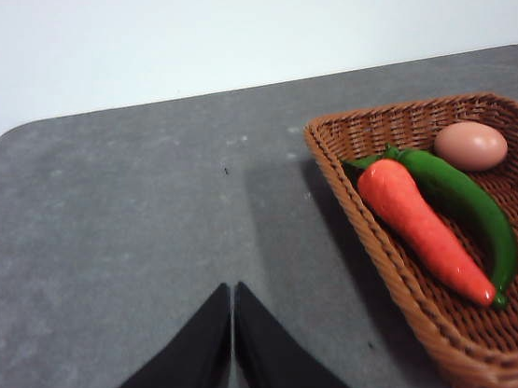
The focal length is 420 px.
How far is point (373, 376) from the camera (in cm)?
24.7
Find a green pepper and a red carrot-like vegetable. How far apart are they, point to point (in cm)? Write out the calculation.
Green pepper: at (446, 187), depth ≈ 33.1 cm
Red carrot-like vegetable: at (386, 185), depth ≈ 32.7 cm
Difference in the image plane ≈ 4.7 cm
Depth difference = 33.1 - 32.7 = 0.4 cm
Distance = √(difference in the image plane² + depth difference²) = √(4.7² + 0.4²) = 4.7 cm
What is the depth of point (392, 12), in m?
0.687
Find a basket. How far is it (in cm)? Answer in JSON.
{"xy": [480, 367], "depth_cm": 17.5}
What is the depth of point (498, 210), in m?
0.296
